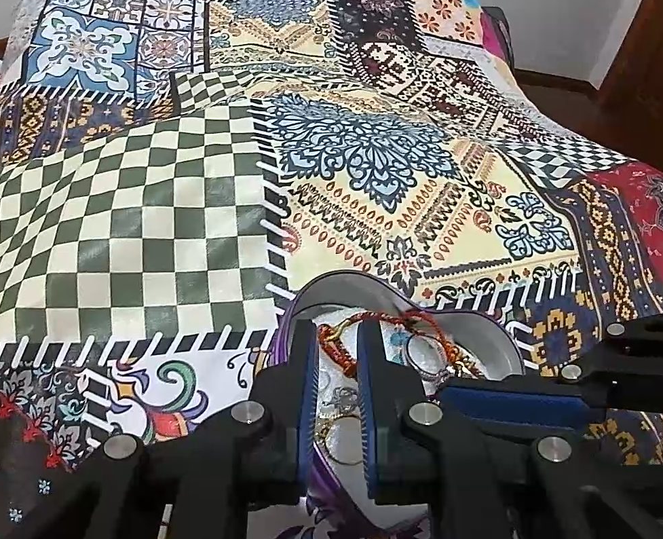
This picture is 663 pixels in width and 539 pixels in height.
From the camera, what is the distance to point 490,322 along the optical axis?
17.1cm

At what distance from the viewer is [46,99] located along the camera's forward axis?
298 mm

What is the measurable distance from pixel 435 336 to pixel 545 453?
0.104 meters

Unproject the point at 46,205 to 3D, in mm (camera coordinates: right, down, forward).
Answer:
(-149, -29, 178)

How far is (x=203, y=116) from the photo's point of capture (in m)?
0.225

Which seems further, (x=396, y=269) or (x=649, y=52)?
(x=649, y=52)

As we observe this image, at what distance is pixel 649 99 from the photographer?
1438 mm

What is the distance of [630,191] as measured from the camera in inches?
10.85

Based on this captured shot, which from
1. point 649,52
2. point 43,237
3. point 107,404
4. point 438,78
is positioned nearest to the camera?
point 107,404

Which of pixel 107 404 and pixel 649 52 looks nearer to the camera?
pixel 107 404

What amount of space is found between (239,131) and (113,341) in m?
0.133

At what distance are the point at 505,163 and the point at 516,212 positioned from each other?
2.15 inches

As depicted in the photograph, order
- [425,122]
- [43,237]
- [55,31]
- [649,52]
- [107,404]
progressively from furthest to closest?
1. [649,52]
2. [55,31]
3. [425,122]
4. [43,237]
5. [107,404]

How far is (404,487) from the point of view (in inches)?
2.75

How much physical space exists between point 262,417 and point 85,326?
11.5cm

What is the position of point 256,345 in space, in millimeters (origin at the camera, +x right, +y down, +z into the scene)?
(-32, 32, 174)

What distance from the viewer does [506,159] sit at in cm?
27.3

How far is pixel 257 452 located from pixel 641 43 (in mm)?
2293

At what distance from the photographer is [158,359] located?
157 mm

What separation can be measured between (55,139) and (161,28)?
0.205 meters

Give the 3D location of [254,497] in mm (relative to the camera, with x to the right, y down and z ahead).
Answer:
(-15, 44, 71)

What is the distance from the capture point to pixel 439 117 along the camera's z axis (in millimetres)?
429

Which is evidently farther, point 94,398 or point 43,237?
point 43,237
